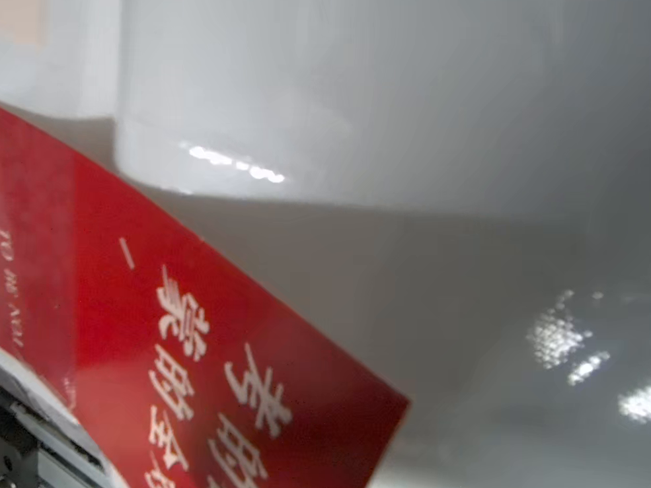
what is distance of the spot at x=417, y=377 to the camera roughly 97 mm
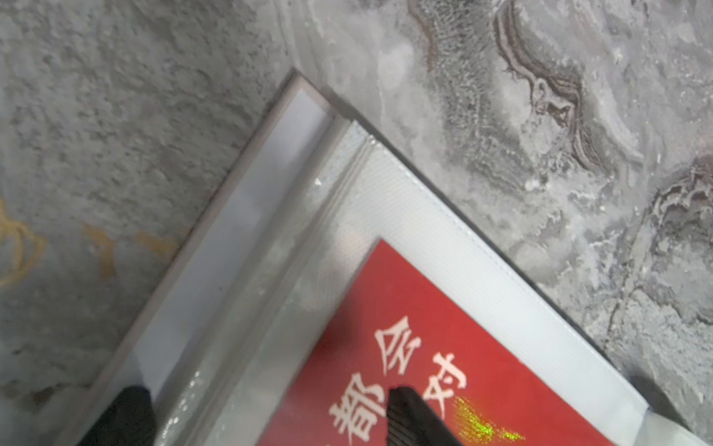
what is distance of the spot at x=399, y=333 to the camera roughly 122 mm
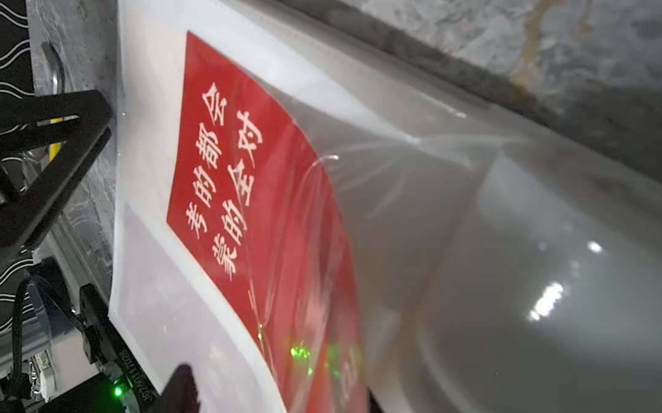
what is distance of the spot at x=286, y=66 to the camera roughly 115 mm
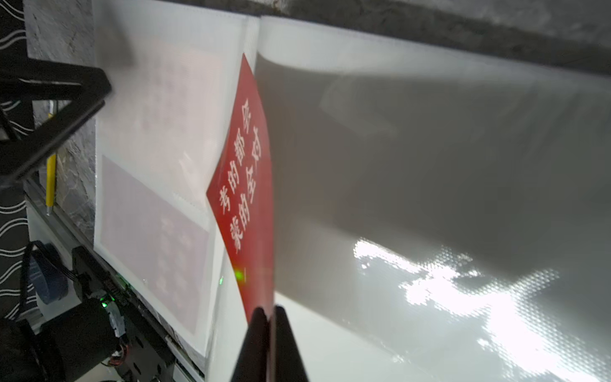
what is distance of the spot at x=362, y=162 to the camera roughly 119 mm
